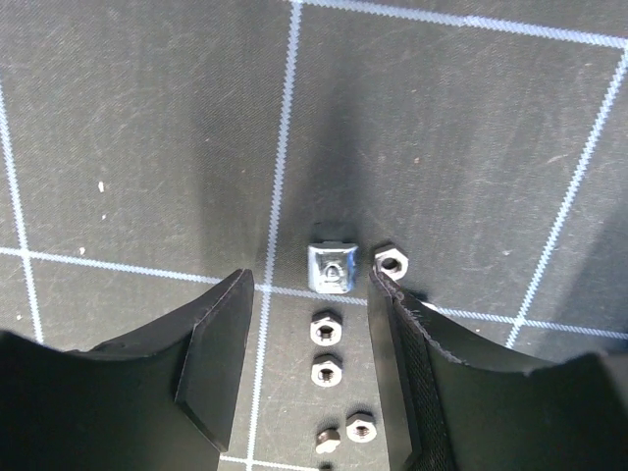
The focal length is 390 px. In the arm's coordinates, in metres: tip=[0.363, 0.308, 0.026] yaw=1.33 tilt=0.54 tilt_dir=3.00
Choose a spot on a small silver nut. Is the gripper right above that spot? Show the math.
Small silver nut: pixel (360, 424)
Spot straight below the gripper: (309, 275)
Gap right in the image ≈ 0.025 m
Gap up in the image ≈ -0.081 m
Image right, in the arm's axes = (cos(yaw), sin(yaw)) = (cos(1.33), sin(1.33)) = (0.238, 0.971)
Image up, in the arm's axes = (-sin(yaw), cos(yaw)) = (-0.971, 0.238)
Move = gap right × image right + gap up × image up = 0.025 × (0.238, 0.971) + (-0.081) × (-0.971, 0.238) = (0.085, 0.005) m
New position = tip + move = (0.363, 0.308) + (0.085, 0.005) = (0.448, 0.313) m
Length of the move = √(0.085² + 0.005²) = 0.085 m
Lined up (within 0.02 m)? 0.085 ≥ 0.02, so no
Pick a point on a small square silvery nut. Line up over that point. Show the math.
Small square silvery nut: pixel (332, 260)
Spot straight below the gripper: (309, 275)
Gap right in the image ≈ 0.009 m
Gap up in the image ≈ 0.007 m
Image right, in the arm's axes = (cos(yaw), sin(yaw)) = (cos(1.33), sin(1.33)) = (0.238, 0.971)
Image up, in the arm's axes = (-sin(yaw), cos(yaw)) = (-0.971, 0.238)
Move = gap right × image right + gap up × image up = 0.009 × (0.238, 0.971) + 0.007 × (-0.971, 0.238) = (-0.005, 0.010) m
New position = tip + move = (0.363, 0.308) + (-0.005, 0.010) = (0.358, 0.318) m
Length of the move = √((-0.005)² + 0.010²) = 0.011 m
Lined up already (within 0.02 m)? 0.011 < 0.02, so yes
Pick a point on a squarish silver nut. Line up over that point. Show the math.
Squarish silver nut: pixel (326, 328)
Spot straight below the gripper: (309, 275)
Gap right in the image ≈ 0.008 m
Gap up in the image ≈ -0.027 m
Image right, in the arm's axes = (cos(yaw), sin(yaw)) = (cos(1.33), sin(1.33)) = (0.238, 0.971)
Image up, in the arm's axes = (-sin(yaw), cos(yaw)) = (-0.971, 0.238)
Move = gap right × image right + gap up × image up = 0.008 × (0.238, 0.971) + (-0.027) × (-0.971, 0.238) = (0.028, 0.001) m
New position = tip + move = (0.363, 0.308) + (0.028, 0.001) = (0.391, 0.309) m
Length of the move = √(0.028² + 0.001²) = 0.028 m
Lined up already (within 0.02 m)? 0.028 ≥ 0.02, so no
